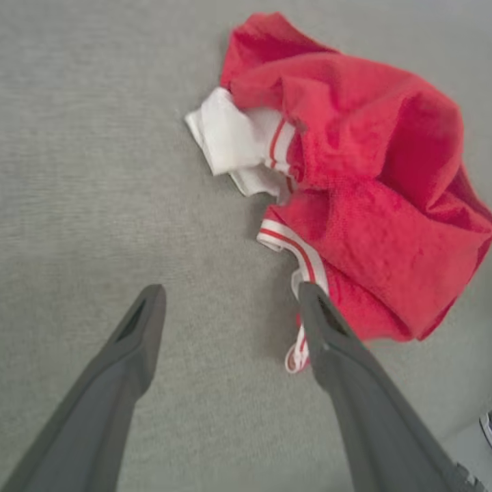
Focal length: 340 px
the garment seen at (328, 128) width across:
12.0cm.
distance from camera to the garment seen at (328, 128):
16.9cm.
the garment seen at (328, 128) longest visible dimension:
20.1cm.
